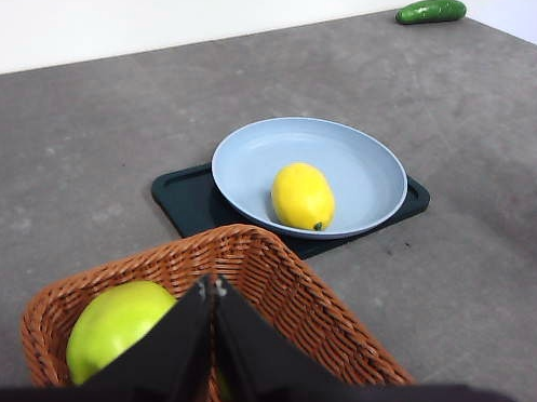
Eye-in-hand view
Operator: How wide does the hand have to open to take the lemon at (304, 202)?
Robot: 5.8 centimeters
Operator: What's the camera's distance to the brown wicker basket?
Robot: 36.3 centimeters
